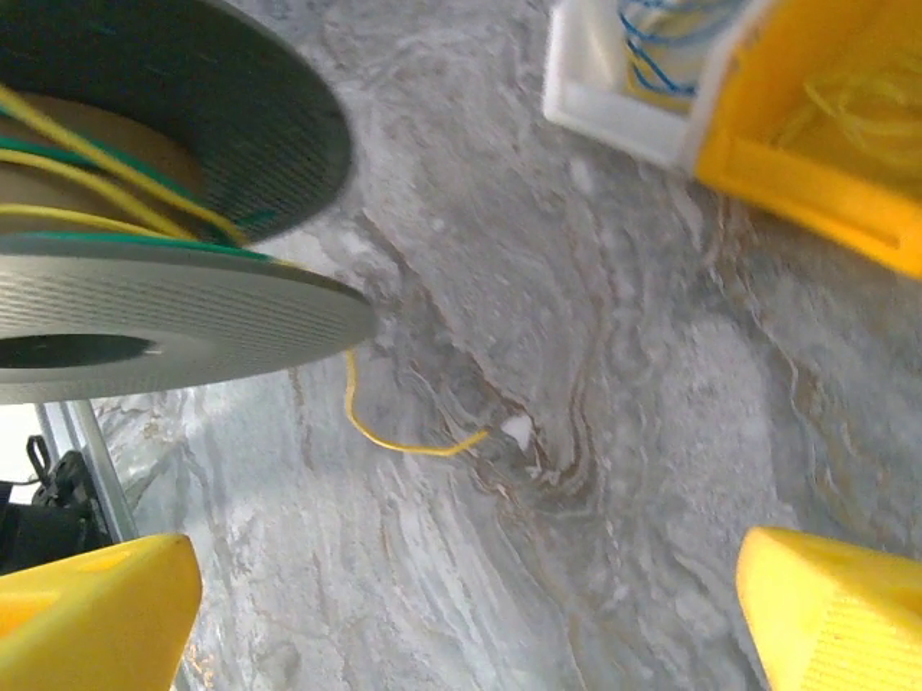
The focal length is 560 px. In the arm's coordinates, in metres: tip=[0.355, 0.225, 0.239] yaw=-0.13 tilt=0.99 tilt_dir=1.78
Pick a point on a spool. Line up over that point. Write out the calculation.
Spool: at (160, 303)
Where the gripper would land: (678, 598)
Error right in the picture ≈ -0.070 m
Error up in the picture ≈ 0.060 m
Picture right, in the arm's axes = (cos(yaw), sin(yaw)) = (cos(-0.13), sin(-0.13)) = (0.992, -0.130)
Picture up, in the arm's axes = (-sin(yaw), cos(yaw)) = (0.130, 0.992)
Move = error right · picture right + error up · picture up = -0.070 · (0.992, -0.130) + 0.060 · (0.130, 0.992) = (-0.062, 0.069) m
Goal = tip + move = (0.355, 0.225) + (-0.062, 0.069) = (0.293, 0.294) m
Length of the move = √((-0.062)² + 0.069²) = 0.093 m
Lined up to begin with (within 0.02 m)? 0.093 ≥ 0.02, so no
